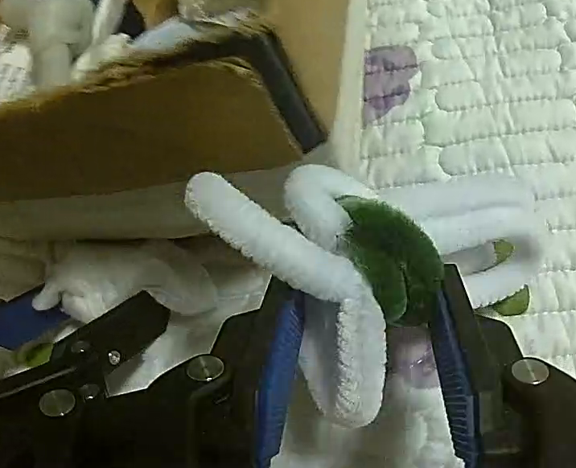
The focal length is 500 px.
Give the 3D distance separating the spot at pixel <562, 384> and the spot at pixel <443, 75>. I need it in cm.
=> It comes to 15.7 cm.
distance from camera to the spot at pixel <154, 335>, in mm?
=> It's roughly 175 mm from the lens.
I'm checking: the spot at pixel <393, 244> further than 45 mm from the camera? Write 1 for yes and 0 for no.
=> 1
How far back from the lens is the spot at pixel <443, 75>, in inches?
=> Its depth is about 7.7 in.
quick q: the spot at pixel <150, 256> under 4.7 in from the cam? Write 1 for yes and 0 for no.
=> 0
